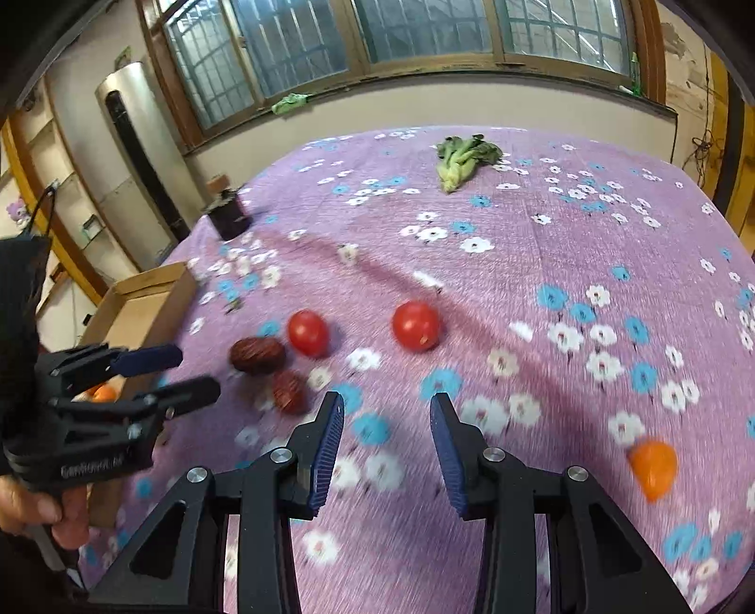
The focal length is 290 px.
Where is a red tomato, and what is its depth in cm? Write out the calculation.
Position in the image: (415, 320)
Endpoints: (416, 301), (416, 351)
Apparent size = 351 - 301 = 50 px
Actual size ≈ 3.0 cm
Distance = focal length · actual size / apparent size = 290 · 3.0 / 50 = 17.4 cm
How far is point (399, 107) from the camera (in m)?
0.979
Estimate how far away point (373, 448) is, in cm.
14.8
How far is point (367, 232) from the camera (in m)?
0.281
